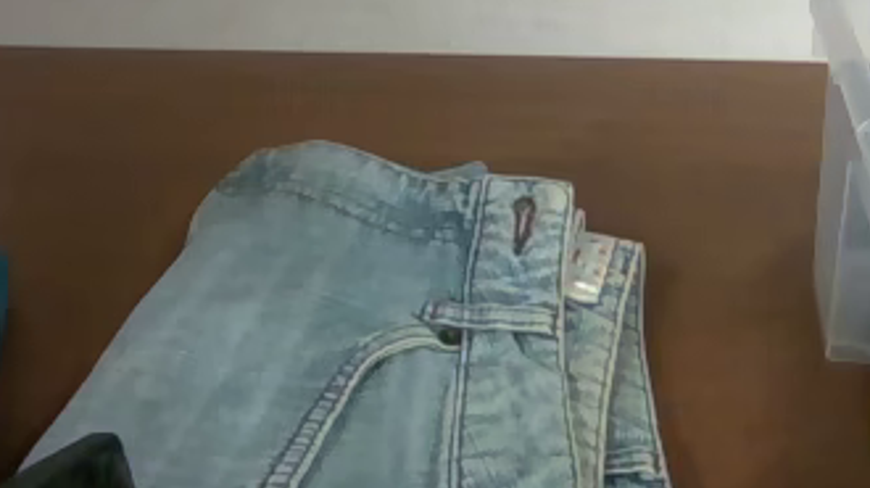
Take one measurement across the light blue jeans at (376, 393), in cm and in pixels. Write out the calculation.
Real size ≈ 19.6 cm
Opposite edges: (80, 393), (649, 393)
Apparent size = 649 − 80 = 569 px
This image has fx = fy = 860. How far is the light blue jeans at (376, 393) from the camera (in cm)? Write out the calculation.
Distance = focal length × real size ÷ apparent size = 860 × 19.6 ÷ 569 = 29.6 cm
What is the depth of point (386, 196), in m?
0.37
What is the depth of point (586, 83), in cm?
59.4
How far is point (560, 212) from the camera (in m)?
0.36
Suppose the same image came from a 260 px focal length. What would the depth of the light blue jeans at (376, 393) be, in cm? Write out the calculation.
Distance = focal length × real size ÷ apparent size = 260 × 19.6 ÷ 569 = 9.0 cm
